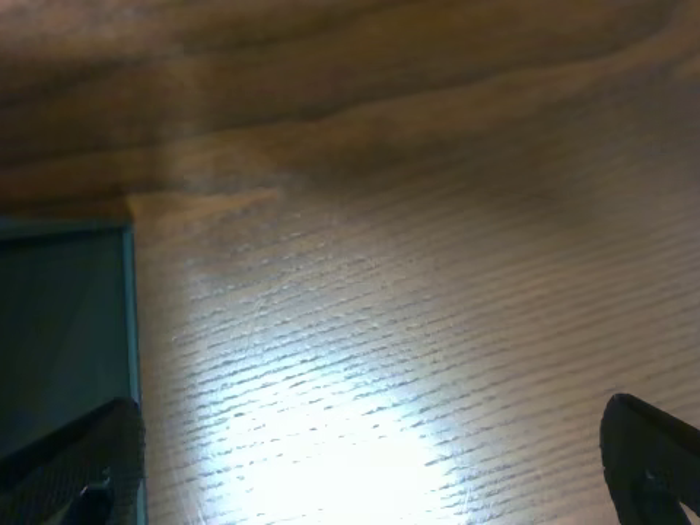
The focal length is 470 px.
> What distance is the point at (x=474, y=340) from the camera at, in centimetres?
approximately 16.9 centimeters
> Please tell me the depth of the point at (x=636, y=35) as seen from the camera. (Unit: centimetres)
approximately 15.5 centimeters
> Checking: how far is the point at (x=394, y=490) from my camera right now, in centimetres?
approximately 17.5 centimeters
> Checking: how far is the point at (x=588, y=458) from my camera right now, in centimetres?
approximately 17.6 centimeters
